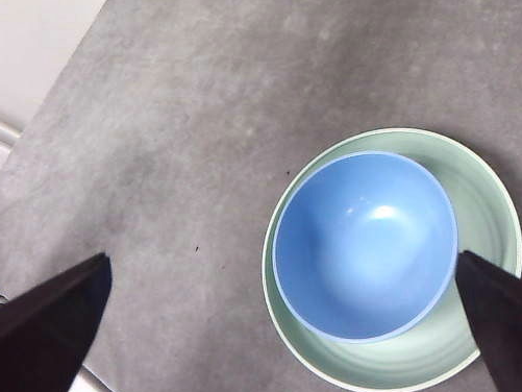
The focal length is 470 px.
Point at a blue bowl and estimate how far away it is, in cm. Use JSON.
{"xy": [366, 241], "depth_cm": 38.2}
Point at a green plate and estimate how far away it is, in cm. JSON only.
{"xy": [422, 358], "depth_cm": 32.6}
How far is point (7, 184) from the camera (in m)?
0.73
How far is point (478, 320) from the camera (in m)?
0.11
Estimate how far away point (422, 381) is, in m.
0.31
